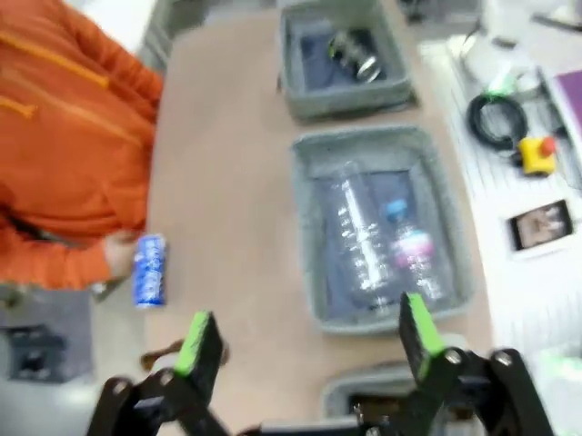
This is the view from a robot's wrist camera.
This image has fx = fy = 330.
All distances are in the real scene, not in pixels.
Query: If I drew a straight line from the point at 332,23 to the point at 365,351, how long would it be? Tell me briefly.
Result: 67 cm
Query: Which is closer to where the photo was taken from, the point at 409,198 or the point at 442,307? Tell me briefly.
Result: The point at 442,307 is nearer the lens.
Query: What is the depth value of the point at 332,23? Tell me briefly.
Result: I'd estimate 64 cm.
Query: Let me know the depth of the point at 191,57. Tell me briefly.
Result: Maybe 73 cm.
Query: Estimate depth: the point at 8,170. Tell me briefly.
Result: Somewhere near 38 cm.
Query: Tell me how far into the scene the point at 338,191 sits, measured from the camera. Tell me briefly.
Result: 54 cm from the camera.
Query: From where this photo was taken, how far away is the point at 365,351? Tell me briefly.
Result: The camera is 47 cm from the point at 365,351.
